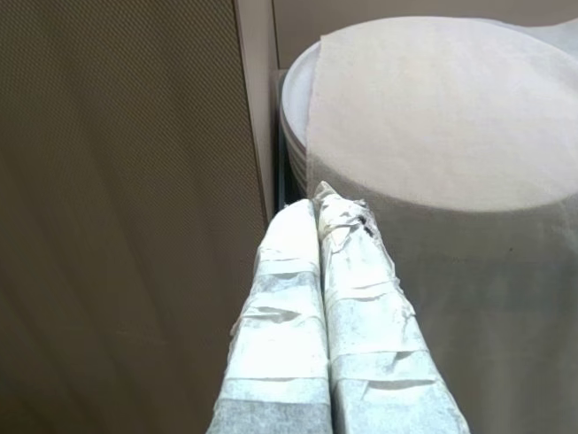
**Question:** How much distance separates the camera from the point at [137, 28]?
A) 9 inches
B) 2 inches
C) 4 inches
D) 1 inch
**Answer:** A)

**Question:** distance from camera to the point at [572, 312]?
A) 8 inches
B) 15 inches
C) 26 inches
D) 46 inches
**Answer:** B)

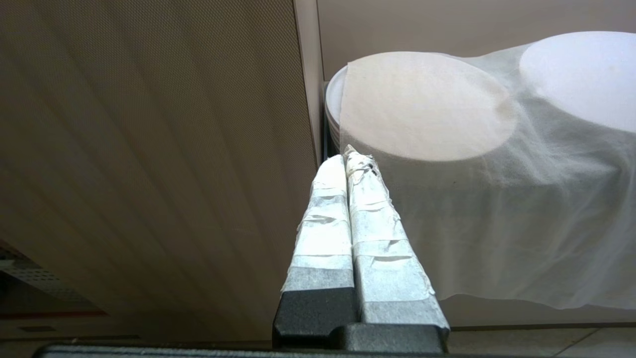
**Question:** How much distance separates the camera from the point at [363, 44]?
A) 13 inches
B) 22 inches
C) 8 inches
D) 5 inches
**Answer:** B)

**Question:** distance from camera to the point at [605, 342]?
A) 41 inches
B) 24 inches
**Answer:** B)

